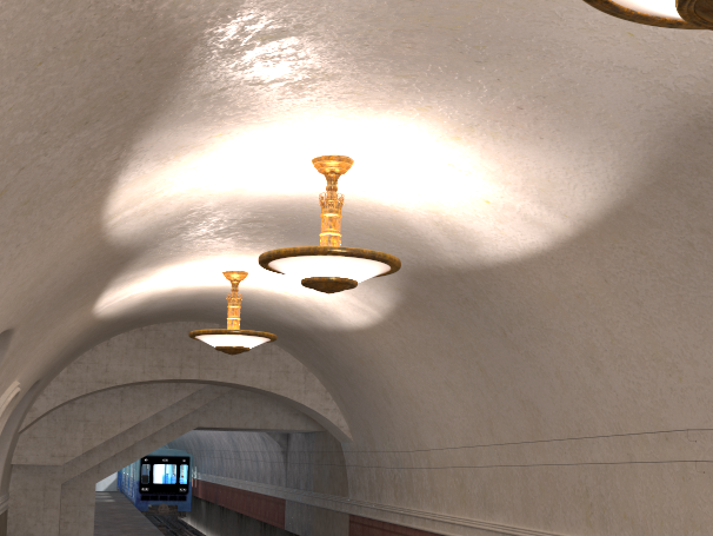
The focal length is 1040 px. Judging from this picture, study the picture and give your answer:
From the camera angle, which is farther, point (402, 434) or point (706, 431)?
point (402, 434)

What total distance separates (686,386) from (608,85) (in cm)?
285

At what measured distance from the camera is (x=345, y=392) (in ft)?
52.7

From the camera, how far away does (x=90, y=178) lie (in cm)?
586

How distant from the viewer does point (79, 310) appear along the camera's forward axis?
10.9 m

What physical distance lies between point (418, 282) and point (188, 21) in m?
6.13

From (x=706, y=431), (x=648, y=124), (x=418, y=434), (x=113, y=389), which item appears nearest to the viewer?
(x=648, y=124)

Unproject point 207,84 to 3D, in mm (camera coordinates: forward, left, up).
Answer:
(5315, 745, 916)

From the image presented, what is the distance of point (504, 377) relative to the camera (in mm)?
10339

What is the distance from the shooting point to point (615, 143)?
608cm

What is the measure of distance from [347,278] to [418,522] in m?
7.61

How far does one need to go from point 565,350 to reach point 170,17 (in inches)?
220

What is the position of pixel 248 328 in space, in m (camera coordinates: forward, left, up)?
(16.40, 1.69, -0.95)

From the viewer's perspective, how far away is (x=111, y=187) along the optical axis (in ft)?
21.0

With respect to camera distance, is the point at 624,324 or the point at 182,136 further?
the point at 624,324

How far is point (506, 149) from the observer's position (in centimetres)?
672

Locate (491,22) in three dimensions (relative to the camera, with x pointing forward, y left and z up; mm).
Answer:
(5131, -652, 1179)

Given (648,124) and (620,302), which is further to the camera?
(620,302)

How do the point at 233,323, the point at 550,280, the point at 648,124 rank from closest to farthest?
1. the point at 648,124
2. the point at 550,280
3. the point at 233,323

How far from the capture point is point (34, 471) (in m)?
17.2

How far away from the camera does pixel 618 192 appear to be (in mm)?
6571

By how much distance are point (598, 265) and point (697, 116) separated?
222 centimetres

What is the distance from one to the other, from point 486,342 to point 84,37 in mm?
6945
